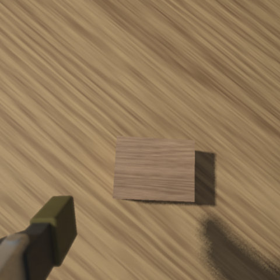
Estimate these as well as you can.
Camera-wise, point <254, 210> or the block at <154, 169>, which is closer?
the block at <154, 169>

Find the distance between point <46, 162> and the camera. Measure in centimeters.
27.4 centimeters

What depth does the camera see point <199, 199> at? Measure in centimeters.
27.3 centimeters

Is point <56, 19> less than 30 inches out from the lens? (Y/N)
Y

